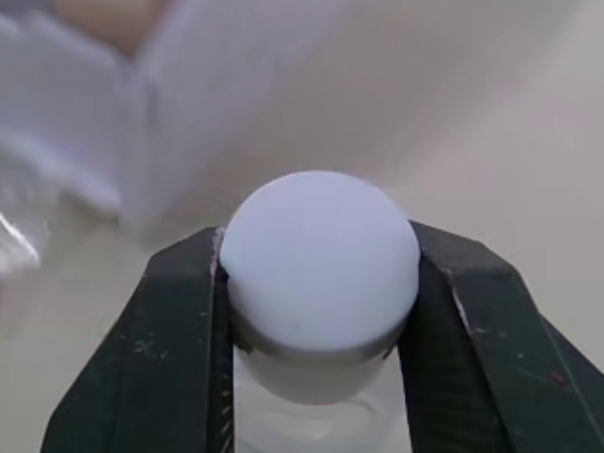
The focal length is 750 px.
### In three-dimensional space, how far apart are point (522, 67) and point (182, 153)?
It comes to 15.8 cm.

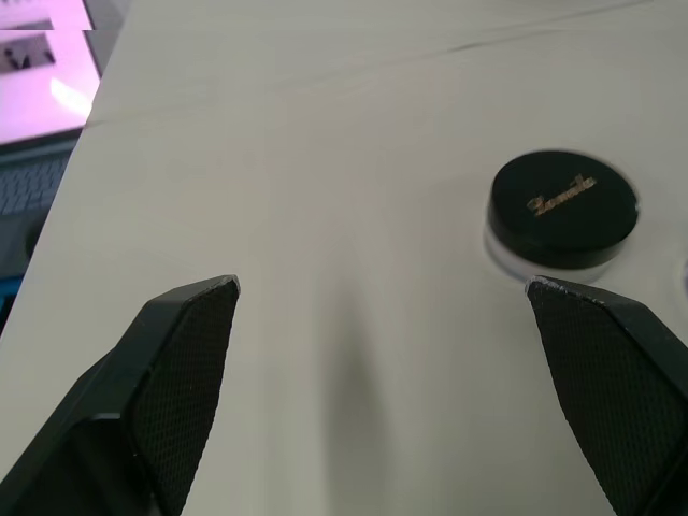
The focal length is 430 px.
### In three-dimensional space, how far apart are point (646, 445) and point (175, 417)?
It comes to 7.2 cm.

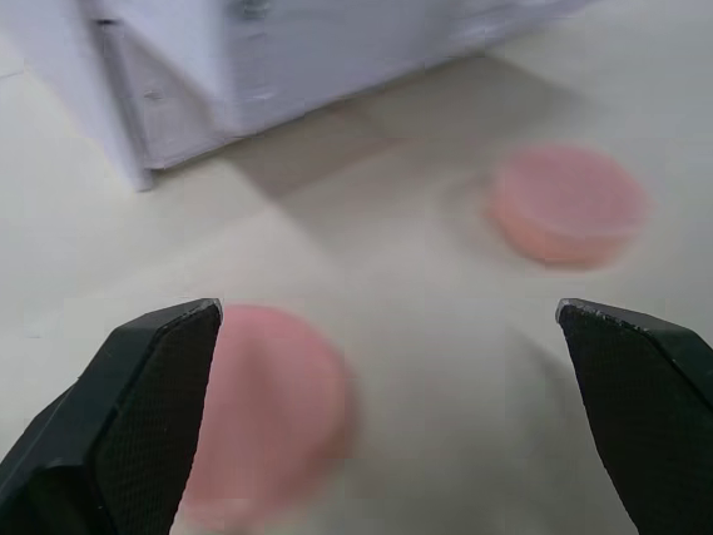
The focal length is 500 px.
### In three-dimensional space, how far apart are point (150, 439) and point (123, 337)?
It comes to 1.5 cm.

